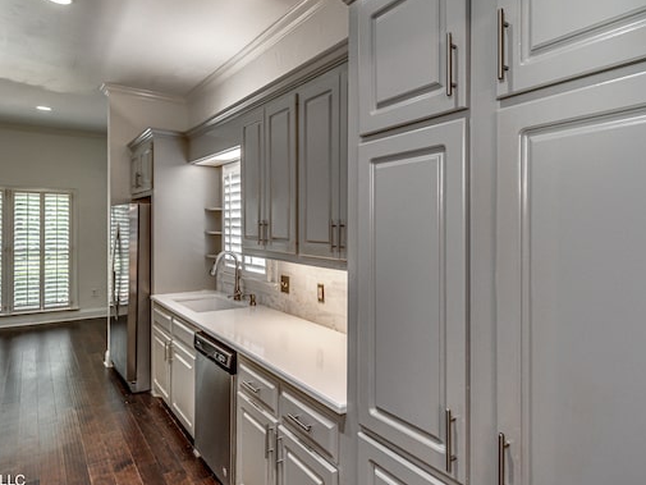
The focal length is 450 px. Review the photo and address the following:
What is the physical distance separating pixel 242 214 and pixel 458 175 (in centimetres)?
219

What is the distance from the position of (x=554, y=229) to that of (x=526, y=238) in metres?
0.07

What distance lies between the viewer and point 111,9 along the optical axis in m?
2.91

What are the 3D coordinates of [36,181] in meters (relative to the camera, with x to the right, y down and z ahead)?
(-4.38, -0.94, 6.85)

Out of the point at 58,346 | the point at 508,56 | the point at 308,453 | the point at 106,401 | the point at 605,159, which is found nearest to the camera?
the point at 605,159

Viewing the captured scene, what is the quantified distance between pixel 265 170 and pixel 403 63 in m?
1.60

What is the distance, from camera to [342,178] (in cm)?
211

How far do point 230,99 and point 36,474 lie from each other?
3093 millimetres

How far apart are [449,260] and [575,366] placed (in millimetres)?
389

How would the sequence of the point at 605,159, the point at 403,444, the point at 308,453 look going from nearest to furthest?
1. the point at 605,159
2. the point at 403,444
3. the point at 308,453

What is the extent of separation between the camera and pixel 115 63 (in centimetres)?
388

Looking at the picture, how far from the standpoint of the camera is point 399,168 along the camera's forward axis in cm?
136

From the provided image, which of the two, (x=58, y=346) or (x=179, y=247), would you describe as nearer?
(x=179, y=247)

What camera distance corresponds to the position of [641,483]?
32.8 inches

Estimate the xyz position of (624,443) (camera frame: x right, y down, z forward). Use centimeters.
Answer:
(58, 39, 86)

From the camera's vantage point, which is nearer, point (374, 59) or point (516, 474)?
point (516, 474)

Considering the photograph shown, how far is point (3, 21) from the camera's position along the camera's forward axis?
3122 mm

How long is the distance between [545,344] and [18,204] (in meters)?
7.75

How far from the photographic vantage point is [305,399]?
6.04ft

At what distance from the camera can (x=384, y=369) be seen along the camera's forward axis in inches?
56.4

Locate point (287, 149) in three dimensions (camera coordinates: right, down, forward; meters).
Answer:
(-0.20, -0.54, 2.56)

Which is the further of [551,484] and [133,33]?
[133,33]

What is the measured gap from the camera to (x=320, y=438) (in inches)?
68.1
